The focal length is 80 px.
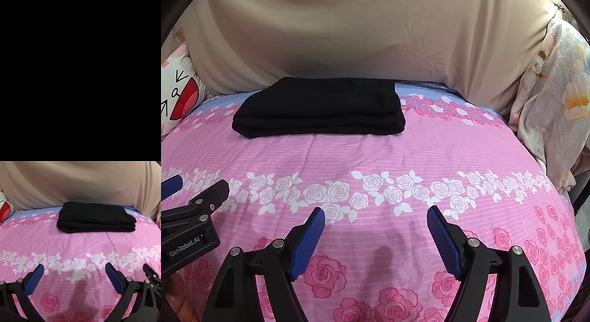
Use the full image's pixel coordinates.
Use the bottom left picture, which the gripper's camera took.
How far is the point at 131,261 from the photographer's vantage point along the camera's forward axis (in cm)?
16.3

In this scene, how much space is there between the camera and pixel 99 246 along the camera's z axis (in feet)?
0.671

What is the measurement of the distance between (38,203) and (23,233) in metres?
0.280

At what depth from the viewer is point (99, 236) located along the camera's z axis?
0.780ft

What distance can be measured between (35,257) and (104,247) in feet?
0.610

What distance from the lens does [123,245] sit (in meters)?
0.209

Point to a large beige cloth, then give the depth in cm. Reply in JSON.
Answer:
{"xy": [75, 183], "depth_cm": 29.8}

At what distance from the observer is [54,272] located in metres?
0.144

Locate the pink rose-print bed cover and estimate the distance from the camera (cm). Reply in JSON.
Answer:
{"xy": [75, 245], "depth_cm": 20.5}

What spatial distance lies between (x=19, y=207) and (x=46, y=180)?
13.22 inches

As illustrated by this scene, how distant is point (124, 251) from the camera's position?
0.190 metres

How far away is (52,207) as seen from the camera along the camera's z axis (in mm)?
445

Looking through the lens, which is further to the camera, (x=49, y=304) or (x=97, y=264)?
(x=97, y=264)

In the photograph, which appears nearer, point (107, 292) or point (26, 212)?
point (107, 292)

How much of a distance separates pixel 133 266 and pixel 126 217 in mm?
188

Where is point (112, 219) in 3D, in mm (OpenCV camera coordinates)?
(110, -72, 236)

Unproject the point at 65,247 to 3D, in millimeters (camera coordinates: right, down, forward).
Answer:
(-39, 15, 199)

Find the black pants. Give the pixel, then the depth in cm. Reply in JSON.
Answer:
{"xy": [96, 217], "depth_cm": 23.6}

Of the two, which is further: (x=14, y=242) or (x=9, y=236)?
(x=9, y=236)

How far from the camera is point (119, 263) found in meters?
0.162
